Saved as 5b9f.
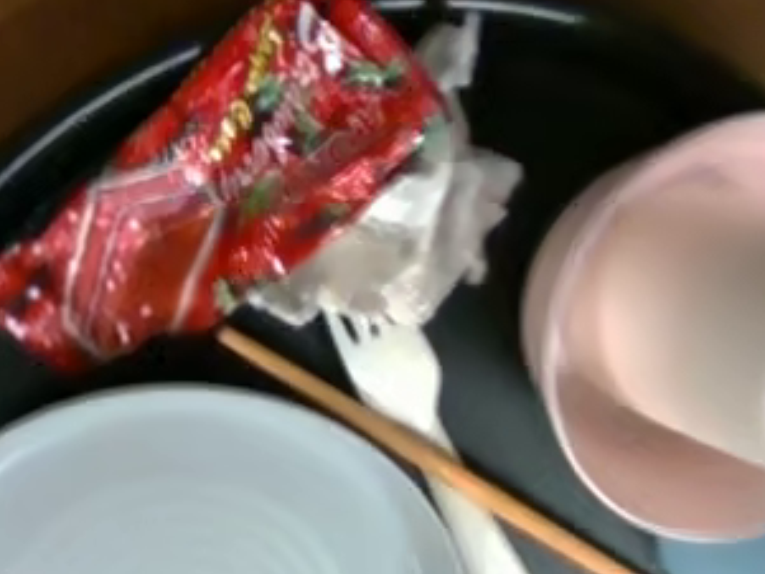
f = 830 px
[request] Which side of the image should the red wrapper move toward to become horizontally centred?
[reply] right
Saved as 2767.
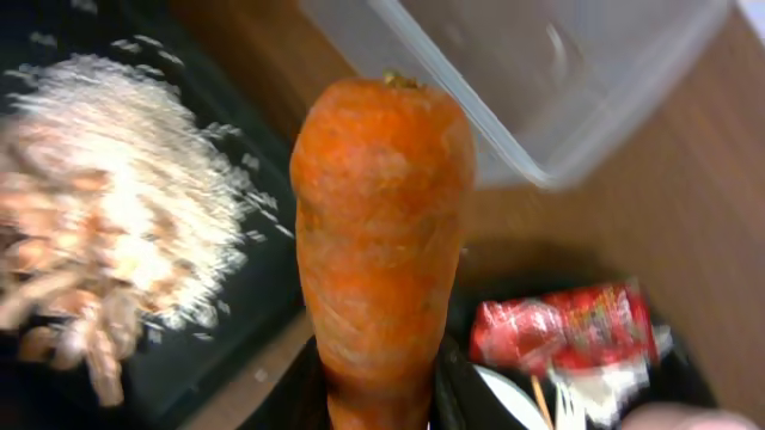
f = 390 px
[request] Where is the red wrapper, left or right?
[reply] right
